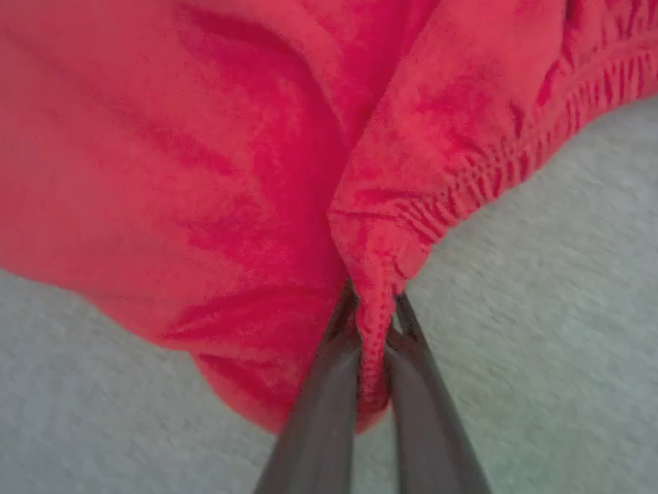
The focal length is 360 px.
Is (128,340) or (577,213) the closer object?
(577,213)

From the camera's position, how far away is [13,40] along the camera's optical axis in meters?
0.131

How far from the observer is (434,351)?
10.0cm

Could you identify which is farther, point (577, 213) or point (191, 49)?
point (191, 49)

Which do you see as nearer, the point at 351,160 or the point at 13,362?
the point at 351,160

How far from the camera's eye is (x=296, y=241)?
4.44 inches

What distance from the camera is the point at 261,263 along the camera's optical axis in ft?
0.371

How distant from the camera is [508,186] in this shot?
97 millimetres

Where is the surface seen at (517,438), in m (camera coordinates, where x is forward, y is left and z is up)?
(0.095, -0.052, -0.053)

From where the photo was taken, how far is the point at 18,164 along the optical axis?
0.424 ft

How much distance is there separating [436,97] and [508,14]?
2.6cm

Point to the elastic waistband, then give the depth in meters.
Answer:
(476,184), 0.096 meters

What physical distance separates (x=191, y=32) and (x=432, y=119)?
8.3cm

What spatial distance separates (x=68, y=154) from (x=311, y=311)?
9.7 cm

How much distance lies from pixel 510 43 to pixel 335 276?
3.10 inches

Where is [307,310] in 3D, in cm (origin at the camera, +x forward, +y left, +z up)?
(11.0, 0.6, -1.9)

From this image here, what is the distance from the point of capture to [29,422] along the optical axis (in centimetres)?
13.3

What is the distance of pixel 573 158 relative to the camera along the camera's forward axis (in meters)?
0.097
